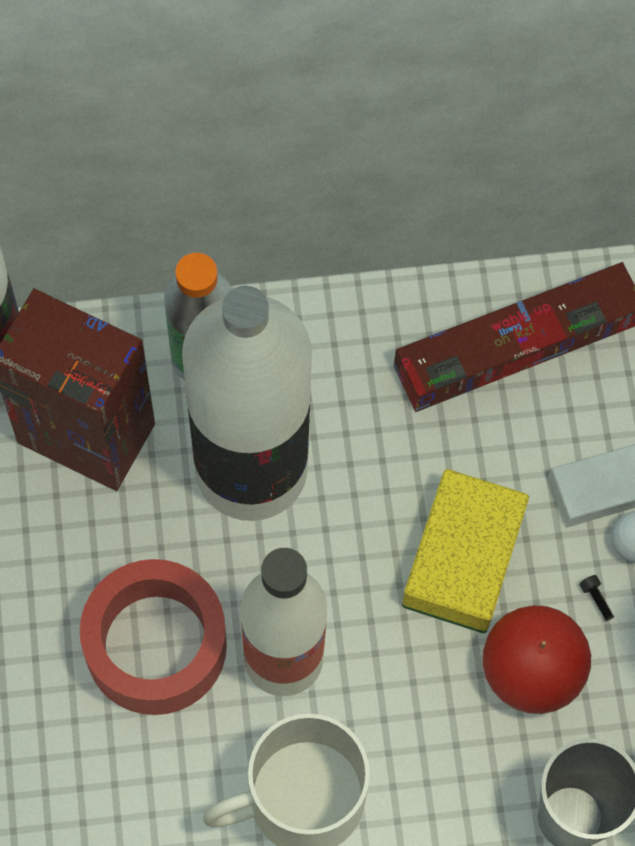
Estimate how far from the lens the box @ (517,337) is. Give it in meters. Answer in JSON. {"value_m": 1.68}
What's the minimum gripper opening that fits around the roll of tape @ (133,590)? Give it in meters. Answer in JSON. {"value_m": 0.11}
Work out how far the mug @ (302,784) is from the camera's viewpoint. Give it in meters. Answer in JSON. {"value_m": 1.58}
